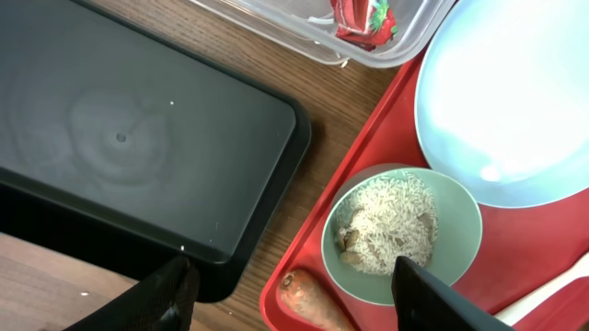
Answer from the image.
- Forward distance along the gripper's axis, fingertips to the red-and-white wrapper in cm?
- 10.1 cm
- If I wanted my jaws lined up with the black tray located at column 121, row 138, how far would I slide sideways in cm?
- left by 14.2 cm
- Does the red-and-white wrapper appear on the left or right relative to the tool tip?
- right
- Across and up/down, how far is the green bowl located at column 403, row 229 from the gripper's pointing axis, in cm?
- right by 9.1 cm / down by 8.5 cm
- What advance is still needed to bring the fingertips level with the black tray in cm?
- 15.6 cm
